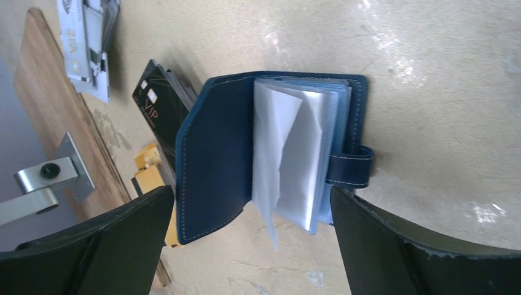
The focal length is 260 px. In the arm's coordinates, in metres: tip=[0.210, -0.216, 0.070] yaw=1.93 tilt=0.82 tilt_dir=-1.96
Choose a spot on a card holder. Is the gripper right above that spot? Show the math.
Card holder: at (214, 139)
Going straight down, the gripper lands at: (283, 174)
Error right in the image: about -0.029 m
Error up in the image: about 0.026 m
Image right, in the arm's axes = (cos(yaw), sin(yaw)) = (cos(1.93), sin(1.93)) = (-0.352, 0.936)
Image up, in the arm's axes = (-sin(yaw), cos(yaw)) = (-0.936, -0.352)
Move = error right * image right + error up * image up = -0.029 * (-0.352, 0.936) + 0.026 * (-0.936, -0.352) = (-0.014, -0.036) m
Goal = tip + move = (0.210, -0.216) + (-0.014, -0.036) = (0.196, -0.252) m
Distance to move = sqrt((-0.014)^2 + (-0.036)^2) = 0.039 m
Lined up (within 0.02 m)? 0.039 >= 0.02, so no
